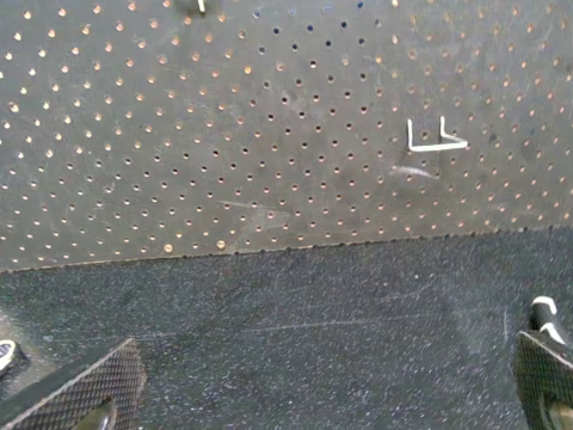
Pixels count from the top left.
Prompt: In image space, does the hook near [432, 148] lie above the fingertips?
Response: yes

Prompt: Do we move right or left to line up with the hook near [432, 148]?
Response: right

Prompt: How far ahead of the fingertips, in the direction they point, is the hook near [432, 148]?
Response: 252 millimetres

